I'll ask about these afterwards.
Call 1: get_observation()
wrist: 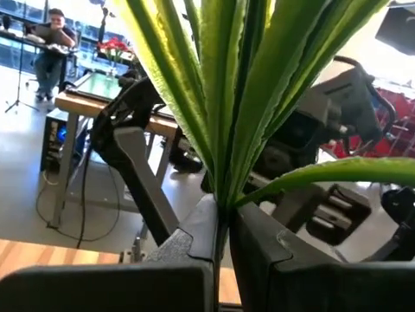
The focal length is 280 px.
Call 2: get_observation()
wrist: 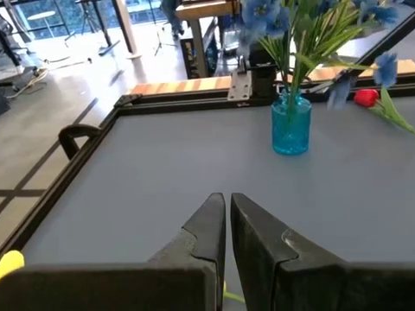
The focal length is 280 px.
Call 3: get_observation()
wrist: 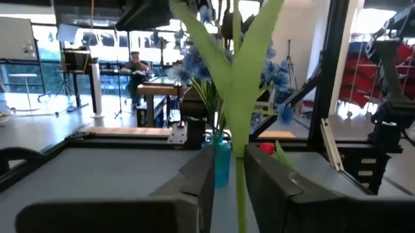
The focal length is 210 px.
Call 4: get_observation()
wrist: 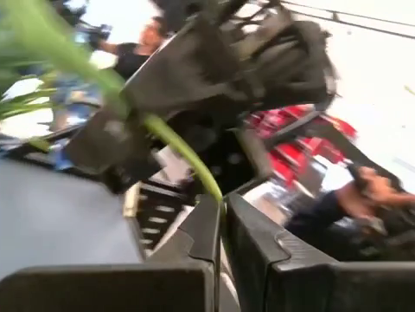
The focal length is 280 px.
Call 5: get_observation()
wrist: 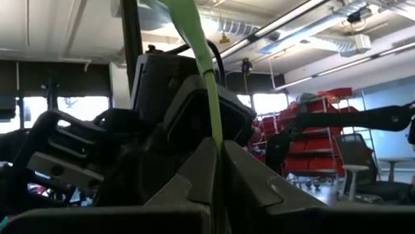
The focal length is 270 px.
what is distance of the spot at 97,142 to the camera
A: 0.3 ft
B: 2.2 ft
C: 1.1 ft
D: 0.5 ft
D
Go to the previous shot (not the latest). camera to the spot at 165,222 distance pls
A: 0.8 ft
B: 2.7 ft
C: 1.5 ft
B
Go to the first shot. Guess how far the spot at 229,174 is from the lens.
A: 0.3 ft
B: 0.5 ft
A
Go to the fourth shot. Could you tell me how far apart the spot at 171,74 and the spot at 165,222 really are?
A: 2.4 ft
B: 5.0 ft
A
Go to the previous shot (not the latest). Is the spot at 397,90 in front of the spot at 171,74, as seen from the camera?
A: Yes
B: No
B
